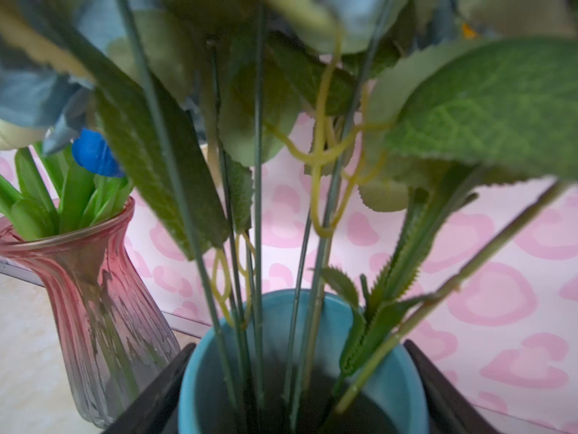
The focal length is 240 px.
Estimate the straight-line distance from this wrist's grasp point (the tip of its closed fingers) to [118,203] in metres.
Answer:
0.19

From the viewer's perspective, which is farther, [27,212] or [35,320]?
[35,320]

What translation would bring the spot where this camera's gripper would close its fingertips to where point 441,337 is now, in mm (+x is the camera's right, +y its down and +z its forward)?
(168, 75, 169)

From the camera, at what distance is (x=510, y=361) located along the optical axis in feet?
0.81

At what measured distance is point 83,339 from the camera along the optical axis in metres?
0.23

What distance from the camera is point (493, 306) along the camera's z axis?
0.23 m

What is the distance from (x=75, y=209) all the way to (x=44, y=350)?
0.31 m

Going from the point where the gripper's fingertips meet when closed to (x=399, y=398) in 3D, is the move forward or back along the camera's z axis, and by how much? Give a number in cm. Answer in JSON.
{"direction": "back", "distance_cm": 2.1}

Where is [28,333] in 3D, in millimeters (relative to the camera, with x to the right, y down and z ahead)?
(-395, 165, 377)

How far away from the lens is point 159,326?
27.5 centimetres

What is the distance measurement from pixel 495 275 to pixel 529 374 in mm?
119

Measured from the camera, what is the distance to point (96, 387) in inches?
9.80

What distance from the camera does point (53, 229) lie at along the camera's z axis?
0.591ft

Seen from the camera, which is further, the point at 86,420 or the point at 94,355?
the point at 86,420

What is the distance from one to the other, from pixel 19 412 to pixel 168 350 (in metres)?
0.18

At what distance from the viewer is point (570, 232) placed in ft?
0.62

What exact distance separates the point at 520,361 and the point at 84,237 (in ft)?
1.36

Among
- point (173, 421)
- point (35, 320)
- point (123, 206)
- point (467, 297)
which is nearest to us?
point (173, 421)

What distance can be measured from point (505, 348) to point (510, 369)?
0.087ft

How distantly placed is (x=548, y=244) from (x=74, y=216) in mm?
380

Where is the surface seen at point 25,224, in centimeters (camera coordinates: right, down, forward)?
(-18.4, 0.5, 17.4)

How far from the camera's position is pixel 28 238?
0.583 ft

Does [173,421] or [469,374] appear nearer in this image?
[173,421]

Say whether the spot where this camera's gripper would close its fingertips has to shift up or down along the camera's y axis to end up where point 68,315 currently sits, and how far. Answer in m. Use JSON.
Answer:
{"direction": "down", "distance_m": 0.031}

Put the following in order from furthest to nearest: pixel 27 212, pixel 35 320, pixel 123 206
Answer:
pixel 35 320, pixel 123 206, pixel 27 212

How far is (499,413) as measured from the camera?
266 millimetres

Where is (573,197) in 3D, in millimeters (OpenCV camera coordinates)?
(220, -14, 181)
